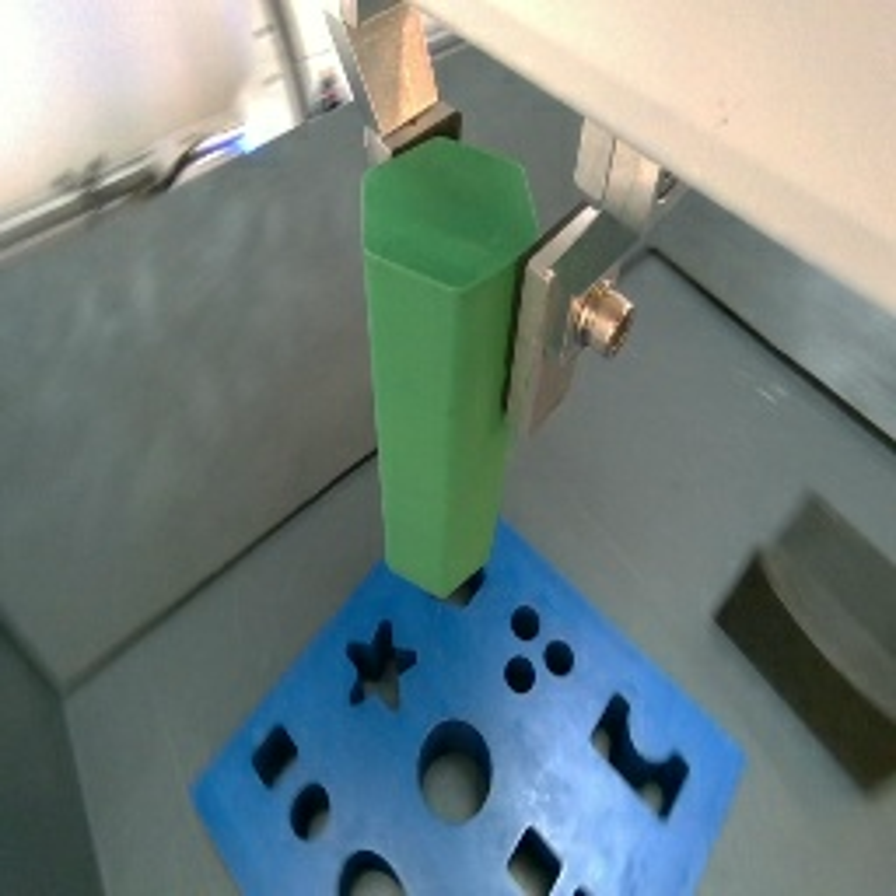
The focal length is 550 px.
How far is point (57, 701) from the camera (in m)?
0.383
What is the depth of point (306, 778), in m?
0.313
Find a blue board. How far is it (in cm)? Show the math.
Position in the image: (512, 743)
Edge pixels: (260, 710), (698, 710)
Size in pixels = 698 - 260 = 438 px
Real size ≈ 26.3 cm
Depth = focal length × real size / size in pixels = 550 × 26.3 / 438 = 33.0 cm
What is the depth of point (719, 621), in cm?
40.2
